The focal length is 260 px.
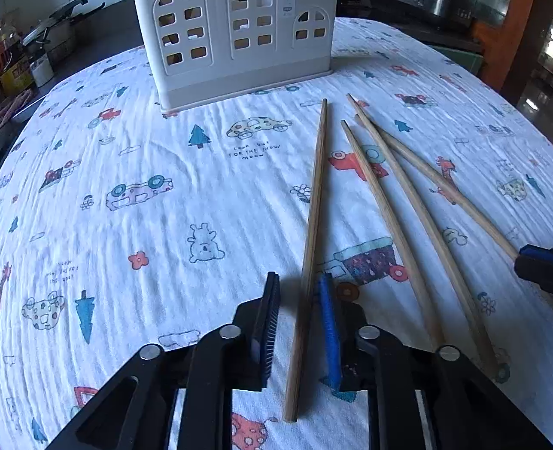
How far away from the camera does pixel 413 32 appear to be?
1.816ft

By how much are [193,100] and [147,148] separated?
0.226 ft

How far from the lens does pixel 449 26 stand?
2.005 feet

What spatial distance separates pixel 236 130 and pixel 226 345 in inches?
6.83

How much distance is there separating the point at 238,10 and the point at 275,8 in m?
0.034

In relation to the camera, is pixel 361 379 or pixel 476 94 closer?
pixel 361 379

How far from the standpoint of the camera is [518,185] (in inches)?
6.57

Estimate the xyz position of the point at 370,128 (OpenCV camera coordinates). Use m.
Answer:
(0.076, -0.079, 0.197)

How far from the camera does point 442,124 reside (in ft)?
0.694

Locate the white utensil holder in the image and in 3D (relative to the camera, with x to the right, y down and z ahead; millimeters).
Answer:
(233,30), at (-42, -169, 184)

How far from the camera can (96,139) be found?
21.6 centimetres

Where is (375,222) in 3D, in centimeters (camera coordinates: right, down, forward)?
(5.9, -0.1, 15.1)

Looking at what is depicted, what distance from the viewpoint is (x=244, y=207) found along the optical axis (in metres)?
0.160

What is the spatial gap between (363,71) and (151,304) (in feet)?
1.063

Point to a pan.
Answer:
(57, 30)

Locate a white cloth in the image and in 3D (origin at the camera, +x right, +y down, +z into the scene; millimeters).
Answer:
[147,212], at (-85, -7, 161)

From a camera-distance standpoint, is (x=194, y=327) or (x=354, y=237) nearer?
(x=194, y=327)

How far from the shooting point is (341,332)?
82mm

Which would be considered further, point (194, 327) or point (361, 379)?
point (194, 327)

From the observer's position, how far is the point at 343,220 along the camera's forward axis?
0.152 meters
